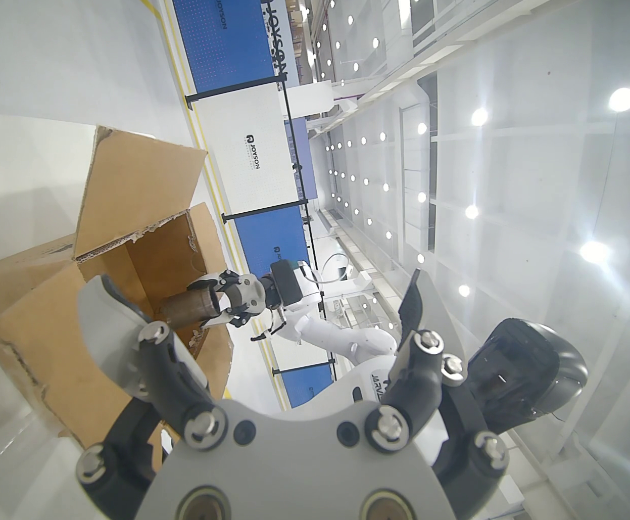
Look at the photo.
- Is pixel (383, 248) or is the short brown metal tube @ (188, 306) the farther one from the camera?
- pixel (383, 248)
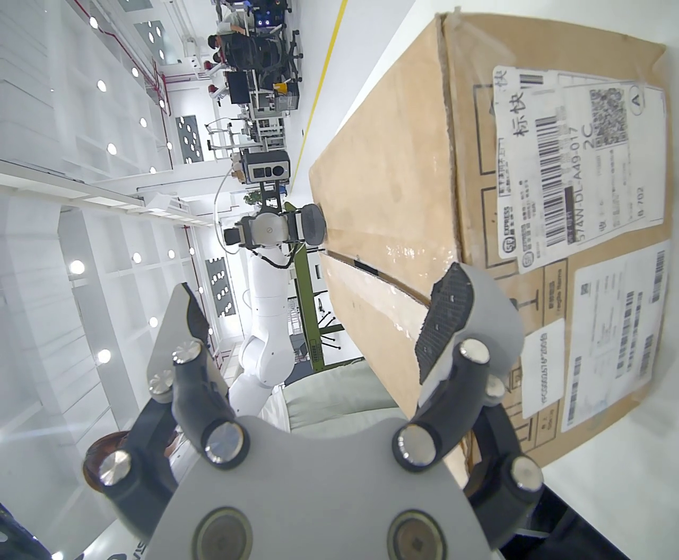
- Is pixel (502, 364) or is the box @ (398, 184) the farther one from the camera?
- the box @ (398, 184)
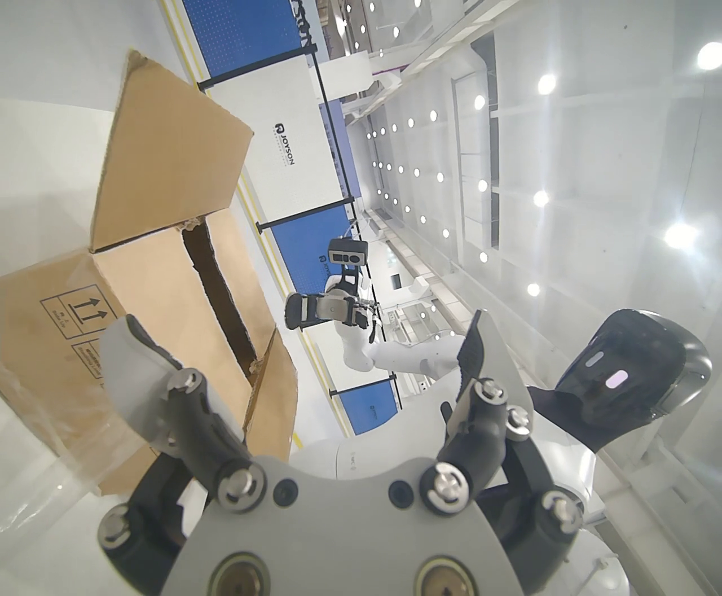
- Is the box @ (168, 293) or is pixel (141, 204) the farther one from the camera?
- the box @ (168, 293)
